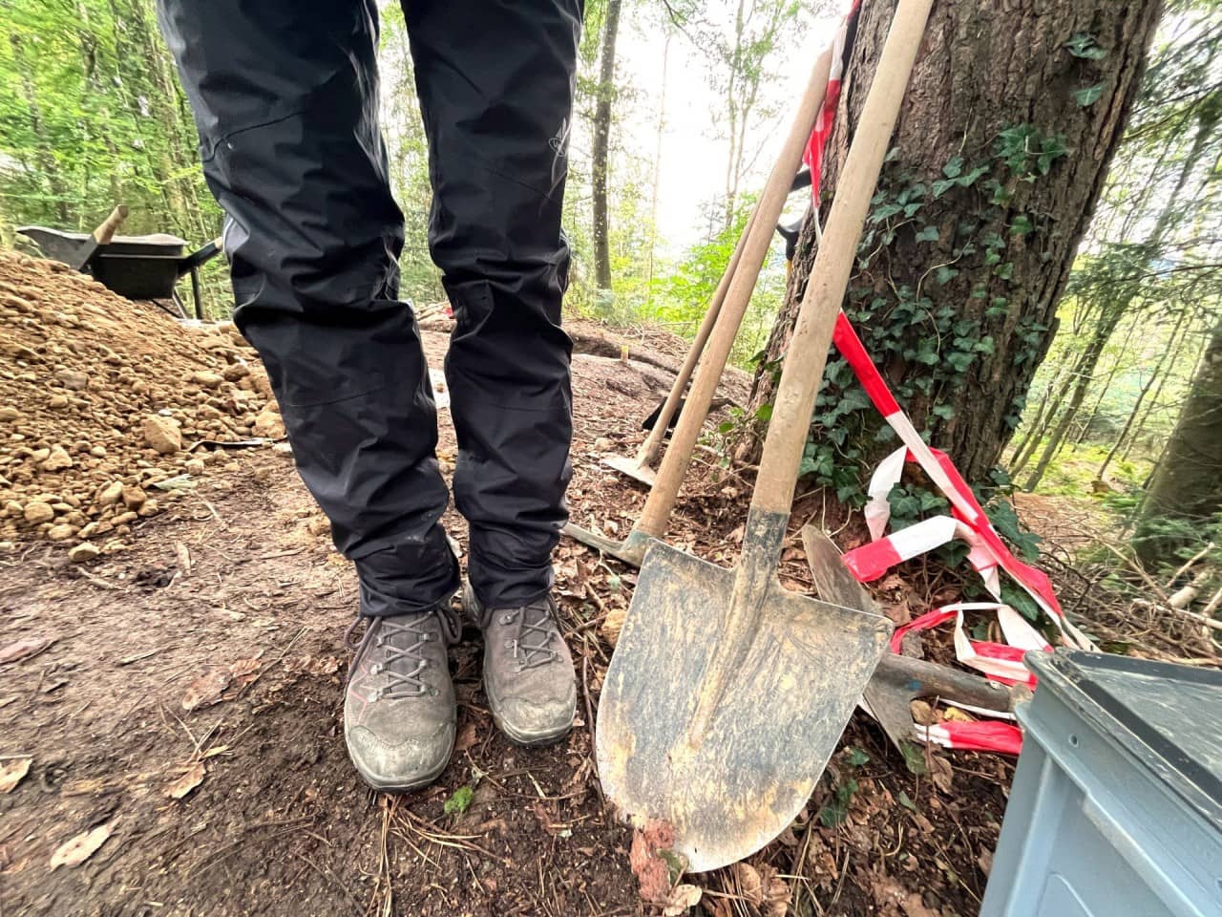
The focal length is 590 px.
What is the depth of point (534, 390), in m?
0.67
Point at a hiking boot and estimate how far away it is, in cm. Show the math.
Pixel: (402, 698)
Opposite edges: (392, 791), (410, 615)
Size in the image = sqrt((410 - 392)^2 + (791 - 615)^2) = 177 px
Physical size ≈ 18.3 cm
Distance from the camera = focal length * physical size / size in the image = 590 * 18.3 / 177 = 61.0 cm
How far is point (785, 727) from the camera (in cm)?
58.0
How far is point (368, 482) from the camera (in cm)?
60.2
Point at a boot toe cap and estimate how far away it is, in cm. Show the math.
Pixel: (400, 757)
Opposite edges: (351, 757), (450, 755)
Size in the image = sqrt((450 - 351)^2 + (757 - 755)^2) = 99 px
Physical size ≈ 9.6 cm
Distance from the camera = focal length * physical size / size in the image = 590 * 9.6 / 99 = 57.2 cm
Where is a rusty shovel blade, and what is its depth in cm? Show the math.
Pixel: (751, 706)
Opposite edges: (676, 850), (781, 524)
Size in the image = sqrt((781 - 676)^2 + (850 - 524)^2) = 342 px
Physical size ≈ 34.6 cm
Distance from the camera = focal length * physical size / size in the image = 590 * 34.6 / 342 = 59.7 cm
